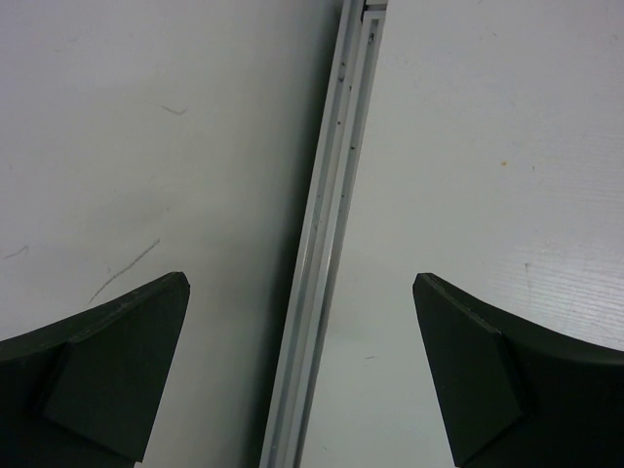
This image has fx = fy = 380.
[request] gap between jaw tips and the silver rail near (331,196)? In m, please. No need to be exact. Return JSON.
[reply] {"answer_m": 0.31}
